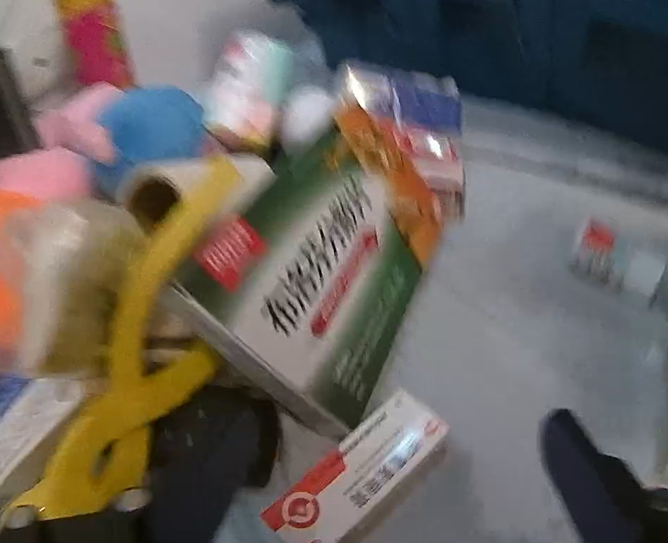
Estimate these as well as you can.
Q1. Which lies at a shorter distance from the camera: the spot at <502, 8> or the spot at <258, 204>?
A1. spot at <258, 204>

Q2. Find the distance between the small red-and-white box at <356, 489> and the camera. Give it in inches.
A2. 5.2

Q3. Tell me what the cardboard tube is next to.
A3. The cardboard tube is next to a large green-and-white box with Chinese writing.

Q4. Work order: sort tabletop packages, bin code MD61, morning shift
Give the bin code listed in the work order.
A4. MD61

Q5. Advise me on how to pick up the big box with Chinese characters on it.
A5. Grip opposite sides gently, without crushing it.

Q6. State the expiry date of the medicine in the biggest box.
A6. I can't tell the expiry date from this photo.

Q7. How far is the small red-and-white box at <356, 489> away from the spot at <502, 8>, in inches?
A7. 11.8

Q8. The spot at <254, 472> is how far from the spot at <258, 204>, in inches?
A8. 4.0

